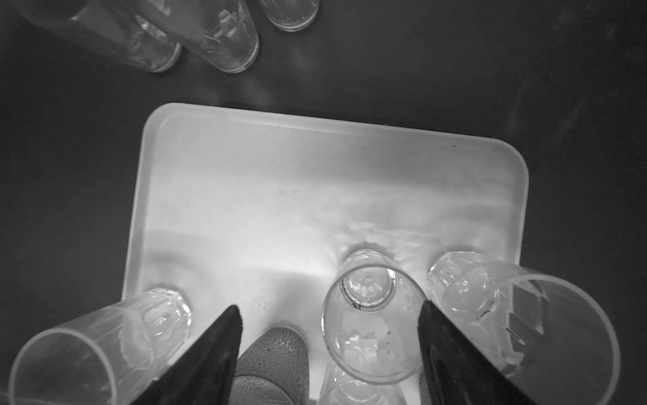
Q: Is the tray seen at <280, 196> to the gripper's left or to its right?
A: The side of the gripper that the tray seen at <280, 196> is on is the left.
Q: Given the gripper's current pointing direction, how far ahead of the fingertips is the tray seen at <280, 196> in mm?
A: The gripper's remaining advance to be level with the tray seen at <280, 196> is 145 mm.
